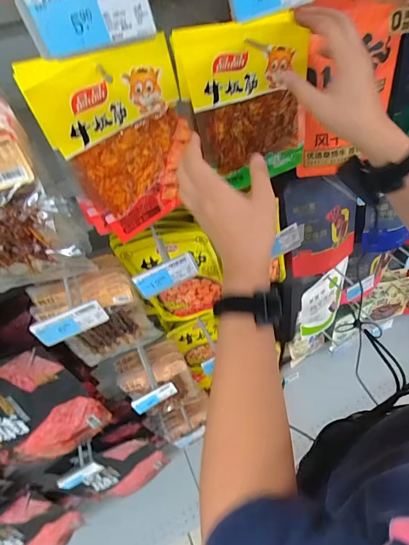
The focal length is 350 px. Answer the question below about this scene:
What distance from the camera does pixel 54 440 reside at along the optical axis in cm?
82.4

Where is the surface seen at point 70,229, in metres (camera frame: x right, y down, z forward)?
(-0.168, -0.059, 0.510)

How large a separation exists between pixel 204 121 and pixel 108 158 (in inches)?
4.90

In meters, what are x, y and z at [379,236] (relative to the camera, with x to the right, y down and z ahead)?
(0.445, -0.092, 0.820)

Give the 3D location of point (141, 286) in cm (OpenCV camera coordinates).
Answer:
(-7.7, 1.7, 50.4)

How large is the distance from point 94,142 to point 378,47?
0.435m

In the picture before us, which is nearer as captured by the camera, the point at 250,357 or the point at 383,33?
the point at 250,357

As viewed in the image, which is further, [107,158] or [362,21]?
[362,21]

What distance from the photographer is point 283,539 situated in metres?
0.218

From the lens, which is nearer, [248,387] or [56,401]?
[248,387]

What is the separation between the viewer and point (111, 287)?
63.0 centimetres

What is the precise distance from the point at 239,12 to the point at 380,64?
33.9 cm

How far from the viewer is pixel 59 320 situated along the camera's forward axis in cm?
48.3

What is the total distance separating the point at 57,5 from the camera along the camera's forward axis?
0.850ft

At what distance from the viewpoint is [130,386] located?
2.826ft

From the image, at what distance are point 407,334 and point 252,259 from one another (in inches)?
50.59

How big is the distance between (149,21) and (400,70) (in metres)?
0.482

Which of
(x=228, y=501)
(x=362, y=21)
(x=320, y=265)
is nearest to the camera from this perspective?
(x=228, y=501)

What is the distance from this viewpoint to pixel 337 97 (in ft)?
1.172

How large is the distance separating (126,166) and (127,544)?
4.035ft

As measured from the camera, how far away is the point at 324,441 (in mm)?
535

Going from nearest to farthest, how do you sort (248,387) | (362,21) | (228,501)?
(228,501) → (248,387) → (362,21)

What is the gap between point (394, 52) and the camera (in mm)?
502
